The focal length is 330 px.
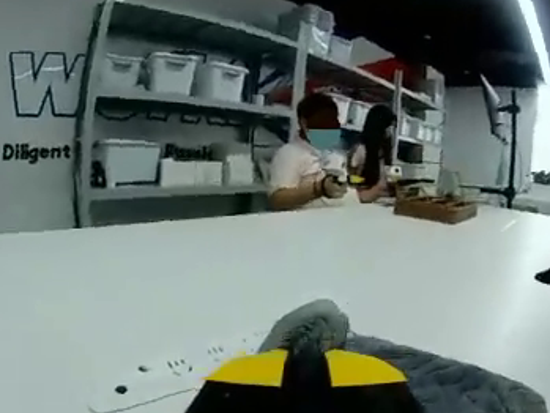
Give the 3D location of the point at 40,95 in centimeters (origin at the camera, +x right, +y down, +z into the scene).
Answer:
(-165.6, -75.6, 180.1)

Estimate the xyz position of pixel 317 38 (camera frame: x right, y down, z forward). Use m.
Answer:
(0.343, -1.436, 2.577)

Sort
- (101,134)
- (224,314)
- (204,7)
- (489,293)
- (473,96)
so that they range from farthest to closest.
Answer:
(473,96) → (204,7) → (101,134) → (489,293) → (224,314)

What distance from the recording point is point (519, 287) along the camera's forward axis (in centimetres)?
43.6

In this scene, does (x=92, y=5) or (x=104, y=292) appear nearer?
(x=104, y=292)

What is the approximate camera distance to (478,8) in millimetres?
2819

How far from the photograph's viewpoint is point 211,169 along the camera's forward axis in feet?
7.87

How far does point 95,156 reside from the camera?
197.8 cm

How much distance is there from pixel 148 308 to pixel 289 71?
309.5 cm

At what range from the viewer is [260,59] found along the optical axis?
113.09 inches

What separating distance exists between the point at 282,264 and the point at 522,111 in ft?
19.25

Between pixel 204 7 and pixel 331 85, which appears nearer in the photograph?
pixel 204 7

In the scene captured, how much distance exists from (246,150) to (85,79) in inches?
55.06

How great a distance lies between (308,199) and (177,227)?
66.9cm

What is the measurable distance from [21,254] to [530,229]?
1463mm

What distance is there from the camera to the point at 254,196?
2.99 m

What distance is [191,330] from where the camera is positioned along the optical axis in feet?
1.09

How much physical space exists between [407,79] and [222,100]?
3.58 metres

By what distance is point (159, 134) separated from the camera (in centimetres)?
247.3

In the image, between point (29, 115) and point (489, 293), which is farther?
point (29, 115)

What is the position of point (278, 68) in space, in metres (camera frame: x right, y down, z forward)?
(0.014, -1.349, 3.071)

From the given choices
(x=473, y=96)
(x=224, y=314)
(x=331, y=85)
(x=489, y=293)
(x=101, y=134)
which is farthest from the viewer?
(x=473, y=96)

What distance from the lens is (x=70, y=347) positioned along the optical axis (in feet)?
0.86
